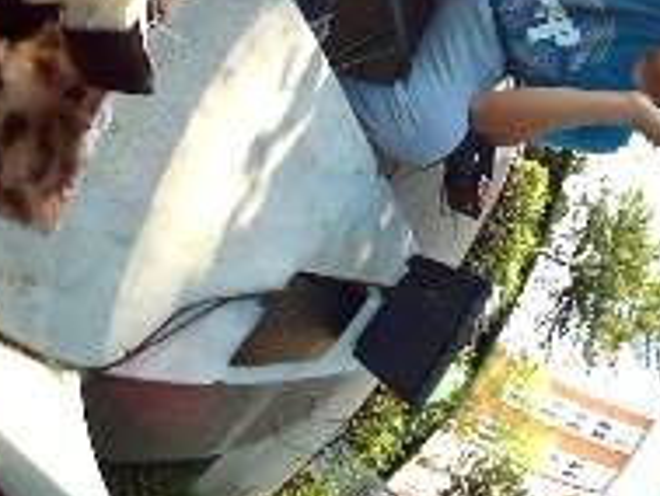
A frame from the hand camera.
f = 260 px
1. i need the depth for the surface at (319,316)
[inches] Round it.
Approximately 25 inches
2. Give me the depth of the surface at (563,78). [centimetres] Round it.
Approximately 30 centimetres
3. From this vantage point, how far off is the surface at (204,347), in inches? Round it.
Approximately 18 inches
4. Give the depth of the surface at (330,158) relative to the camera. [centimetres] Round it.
Approximately 43 centimetres
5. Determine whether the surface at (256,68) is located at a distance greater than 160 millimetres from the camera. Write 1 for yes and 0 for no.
1
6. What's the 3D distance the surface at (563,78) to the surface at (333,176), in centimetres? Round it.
Approximately 49 centimetres
